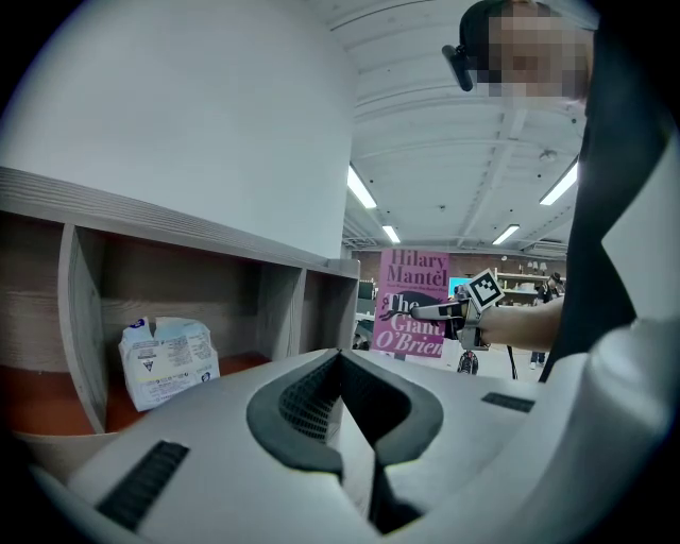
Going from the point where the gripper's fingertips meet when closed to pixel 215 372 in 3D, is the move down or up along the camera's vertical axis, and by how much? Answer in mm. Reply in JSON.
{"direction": "down", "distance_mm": 98}

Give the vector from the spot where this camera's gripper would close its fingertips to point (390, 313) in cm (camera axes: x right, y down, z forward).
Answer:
(10.3, 4.1, 23.1)

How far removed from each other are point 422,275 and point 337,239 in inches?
14.67

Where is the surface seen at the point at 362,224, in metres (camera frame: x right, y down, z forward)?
(0.573, -1.198, 3.986)

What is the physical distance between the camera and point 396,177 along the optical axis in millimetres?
2119

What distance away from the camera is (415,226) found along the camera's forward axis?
3.651 meters

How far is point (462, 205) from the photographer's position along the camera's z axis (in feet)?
7.914

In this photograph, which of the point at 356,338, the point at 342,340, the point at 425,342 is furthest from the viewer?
the point at 356,338

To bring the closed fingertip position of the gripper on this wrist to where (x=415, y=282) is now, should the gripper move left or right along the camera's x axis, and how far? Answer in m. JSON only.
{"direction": "right", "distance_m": 0.160}

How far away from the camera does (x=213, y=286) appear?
0.254 metres

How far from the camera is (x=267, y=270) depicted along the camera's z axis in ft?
1.088

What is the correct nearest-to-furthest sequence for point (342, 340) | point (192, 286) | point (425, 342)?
point (192, 286)
point (425, 342)
point (342, 340)

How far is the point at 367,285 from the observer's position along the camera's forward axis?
2.908 metres

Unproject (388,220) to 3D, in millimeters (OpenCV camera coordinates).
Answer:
(1123, -1199, 3585)

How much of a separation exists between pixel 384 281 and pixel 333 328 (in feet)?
0.884

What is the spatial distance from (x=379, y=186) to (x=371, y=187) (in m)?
0.145

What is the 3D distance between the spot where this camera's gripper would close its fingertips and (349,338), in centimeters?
41.6

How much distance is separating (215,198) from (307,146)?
1.156 feet

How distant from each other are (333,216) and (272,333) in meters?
0.455

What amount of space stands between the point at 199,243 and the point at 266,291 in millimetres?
205

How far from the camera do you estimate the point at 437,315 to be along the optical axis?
293 millimetres

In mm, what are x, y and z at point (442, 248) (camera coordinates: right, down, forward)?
(2846, -654, 4019)

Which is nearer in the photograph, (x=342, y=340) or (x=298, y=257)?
(x=298, y=257)

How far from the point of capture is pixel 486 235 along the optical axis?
10.441ft

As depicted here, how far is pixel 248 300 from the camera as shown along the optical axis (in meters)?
0.319

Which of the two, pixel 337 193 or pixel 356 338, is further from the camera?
pixel 356 338

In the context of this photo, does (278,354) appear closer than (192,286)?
No
